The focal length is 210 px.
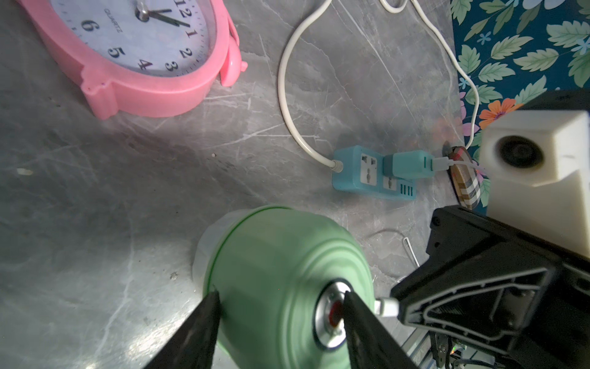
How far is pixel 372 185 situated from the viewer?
0.26 meters

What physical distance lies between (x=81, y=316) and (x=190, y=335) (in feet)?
0.37

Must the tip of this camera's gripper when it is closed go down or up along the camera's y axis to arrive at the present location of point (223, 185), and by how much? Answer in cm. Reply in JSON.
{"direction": "up", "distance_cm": 5.0}

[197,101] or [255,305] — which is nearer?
[255,305]

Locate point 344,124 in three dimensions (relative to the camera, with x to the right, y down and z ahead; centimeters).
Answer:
(8.0, -7.7, 27.9)

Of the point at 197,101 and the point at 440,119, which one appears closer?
the point at 197,101

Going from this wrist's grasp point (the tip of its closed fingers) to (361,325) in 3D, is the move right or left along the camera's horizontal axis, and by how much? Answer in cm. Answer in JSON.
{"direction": "right", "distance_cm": 2.8}

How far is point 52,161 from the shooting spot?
0.399 feet

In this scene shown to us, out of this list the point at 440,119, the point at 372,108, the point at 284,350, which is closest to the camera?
the point at 284,350

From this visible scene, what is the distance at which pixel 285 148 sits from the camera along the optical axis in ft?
0.72

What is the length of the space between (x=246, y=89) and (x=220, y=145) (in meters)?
0.06

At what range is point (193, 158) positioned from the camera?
6.56 inches

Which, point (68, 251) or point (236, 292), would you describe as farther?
point (68, 251)

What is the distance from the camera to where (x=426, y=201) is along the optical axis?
16.32 inches

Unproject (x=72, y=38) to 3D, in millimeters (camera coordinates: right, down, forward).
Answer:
(-102, -67, 99)

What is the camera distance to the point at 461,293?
0.12 m

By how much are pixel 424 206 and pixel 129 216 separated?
18.41 inches

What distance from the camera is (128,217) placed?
0.14m

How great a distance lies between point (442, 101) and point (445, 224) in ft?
1.63

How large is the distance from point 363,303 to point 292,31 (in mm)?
261

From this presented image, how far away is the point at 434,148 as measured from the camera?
0.46 m

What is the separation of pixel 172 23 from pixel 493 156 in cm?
20.5

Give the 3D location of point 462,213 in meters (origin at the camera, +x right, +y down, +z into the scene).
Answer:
(0.126, 0.018, 0.146)

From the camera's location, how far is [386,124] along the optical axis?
0.34 meters

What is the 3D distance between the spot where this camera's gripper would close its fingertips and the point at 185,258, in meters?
0.10

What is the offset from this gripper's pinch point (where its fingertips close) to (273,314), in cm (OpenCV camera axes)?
(-0.4, -0.4, -1.7)

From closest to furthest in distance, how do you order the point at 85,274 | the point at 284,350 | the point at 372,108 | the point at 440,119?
the point at 284,350, the point at 85,274, the point at 372,108, the point at 440,119
